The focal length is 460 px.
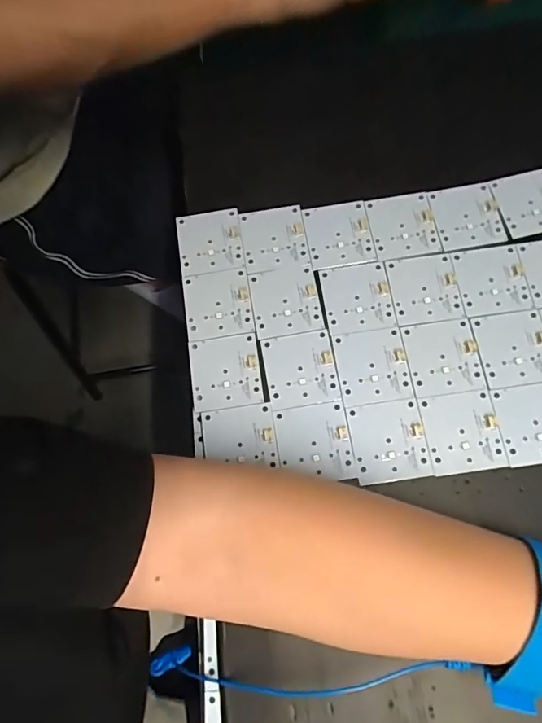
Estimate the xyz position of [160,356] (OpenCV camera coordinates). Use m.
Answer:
(-0.243, -0.012, 1.020)

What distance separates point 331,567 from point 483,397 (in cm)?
14.3

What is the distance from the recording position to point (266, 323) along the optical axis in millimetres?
300

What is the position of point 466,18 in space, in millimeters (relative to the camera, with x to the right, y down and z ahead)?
(162, -284, 384)

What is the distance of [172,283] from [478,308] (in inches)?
26.97

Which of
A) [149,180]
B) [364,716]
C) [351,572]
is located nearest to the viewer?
[351,572]

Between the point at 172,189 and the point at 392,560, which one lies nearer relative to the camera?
the point at 392,560

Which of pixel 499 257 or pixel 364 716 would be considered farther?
pixel 499 257

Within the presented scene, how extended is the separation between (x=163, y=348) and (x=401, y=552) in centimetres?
86.1

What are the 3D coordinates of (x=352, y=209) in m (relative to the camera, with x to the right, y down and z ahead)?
(0.056, -0.104, 0.318)

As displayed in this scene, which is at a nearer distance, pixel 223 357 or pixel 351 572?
pixel 351 572

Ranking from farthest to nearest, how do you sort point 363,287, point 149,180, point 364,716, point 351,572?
point 149,180 > point 363,287 > point 364,716 > point 351,572

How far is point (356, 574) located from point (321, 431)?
8.9cm

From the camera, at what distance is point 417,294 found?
300mm

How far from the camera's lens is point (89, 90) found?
0.400 m

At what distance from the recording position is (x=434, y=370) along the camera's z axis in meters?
0.287

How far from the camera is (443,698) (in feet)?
0.788

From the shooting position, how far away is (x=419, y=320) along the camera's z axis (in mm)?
298

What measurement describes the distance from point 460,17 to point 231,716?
51.7 centimetres

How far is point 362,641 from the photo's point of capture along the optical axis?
0.707 feet

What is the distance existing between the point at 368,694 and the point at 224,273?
0.841ft

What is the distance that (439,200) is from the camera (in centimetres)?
31.9

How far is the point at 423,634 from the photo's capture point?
210 millimetres
